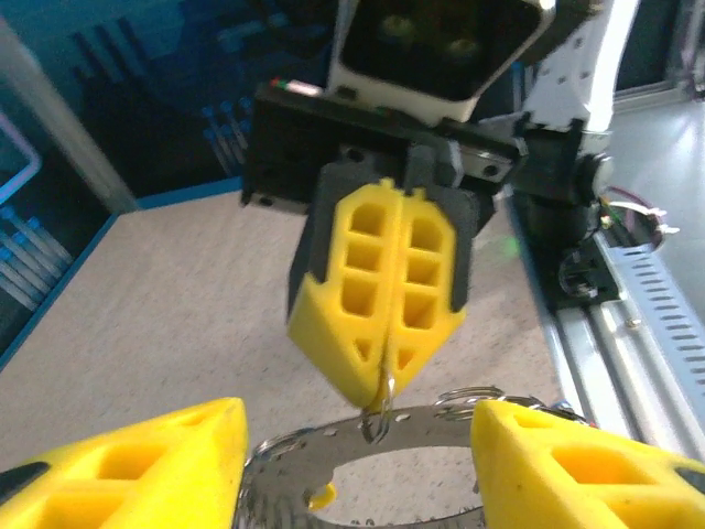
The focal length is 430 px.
Operator: Report the depth value at point (266,409).
Robot: 43.3 centimetres.
Operator: Which is nearer to us in this shot, point (214,106) or point (672,204)?
Robot: Point (672,204).
Operator: Depth of point (400,389) from the viewer?
Robot: 12.0 centimetres.
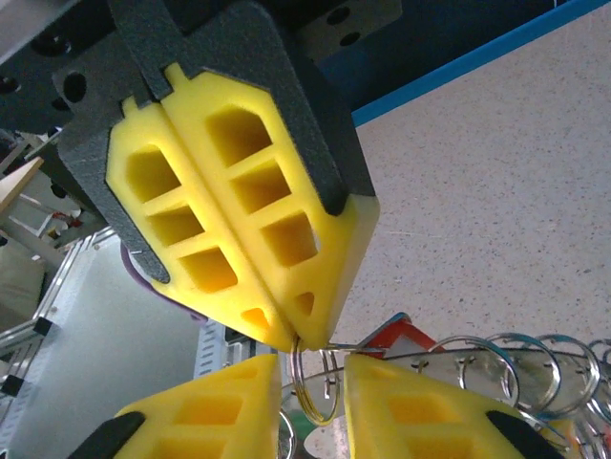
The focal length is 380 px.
Operator: Report the depth value at point (403,176).
Robot: 50.7 centimetres.
Operator: Which is nearer to us in this shot, point (264,36) or point (230,316)?
Robot: Point (264,36).
Operator: Depth of point (200,364) from the viewer?
Robot: 46.3 centimetres.
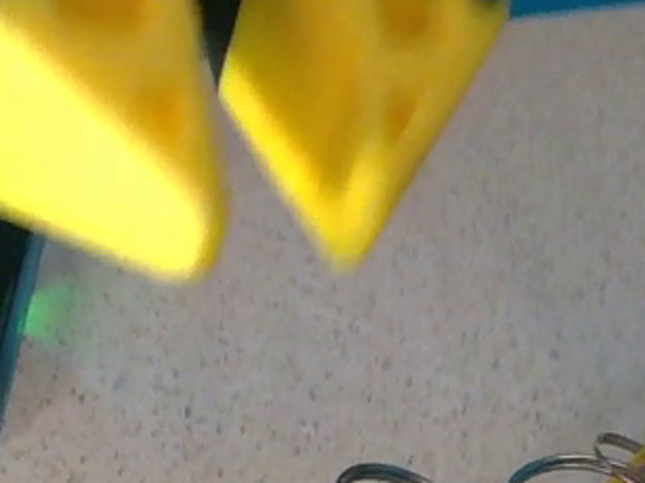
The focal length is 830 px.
Operator: Report the depth value at point (295,80).
Robot: 11.8 centimetres.
Operator: Which is nearer to us in this shot, point (370,141) or point (608,381)?
Robot: Point (370,141).
Operator: Depth of point (364,187) from the viewer?
Robot: 9.9 centimetres.
